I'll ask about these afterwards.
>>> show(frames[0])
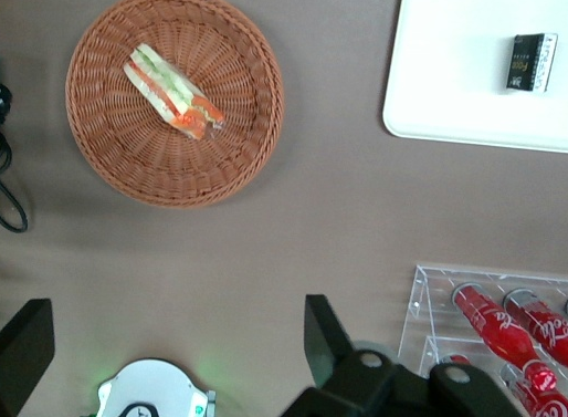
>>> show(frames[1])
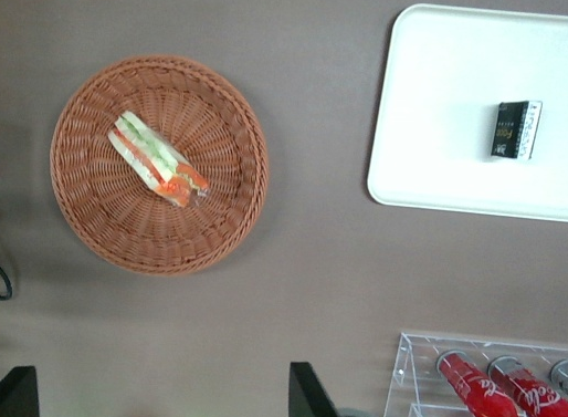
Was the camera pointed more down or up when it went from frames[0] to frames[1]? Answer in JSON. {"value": "up"}
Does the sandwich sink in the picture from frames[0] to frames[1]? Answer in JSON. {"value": "yes"}
